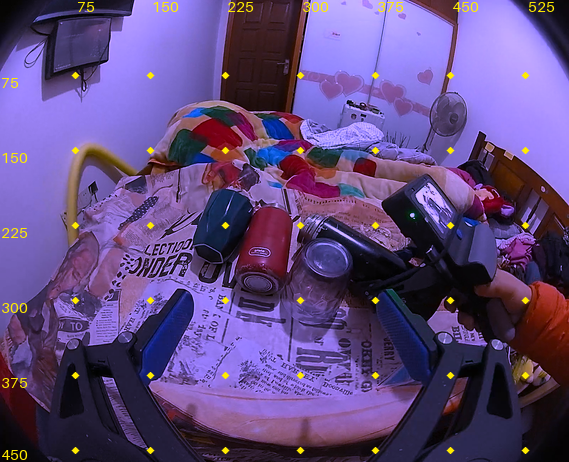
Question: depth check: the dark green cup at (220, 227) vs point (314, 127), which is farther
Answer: point (314, 127)

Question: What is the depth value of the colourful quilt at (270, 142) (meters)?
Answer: 0.850 metres

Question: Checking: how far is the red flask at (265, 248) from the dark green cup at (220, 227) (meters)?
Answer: 0.067 metres

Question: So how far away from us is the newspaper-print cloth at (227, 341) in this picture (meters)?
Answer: 0.212 metres

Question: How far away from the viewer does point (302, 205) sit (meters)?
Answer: 0.546 metres

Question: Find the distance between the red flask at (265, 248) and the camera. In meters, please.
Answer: 0.243 metres

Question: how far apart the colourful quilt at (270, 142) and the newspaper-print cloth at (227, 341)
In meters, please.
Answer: 0.799 metres

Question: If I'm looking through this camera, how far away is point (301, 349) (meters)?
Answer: 0.214 metres

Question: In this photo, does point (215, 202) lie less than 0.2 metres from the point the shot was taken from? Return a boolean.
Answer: false

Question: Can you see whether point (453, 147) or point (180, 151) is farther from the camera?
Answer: point (453, 147)

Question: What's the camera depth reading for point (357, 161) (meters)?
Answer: 0.748 metres

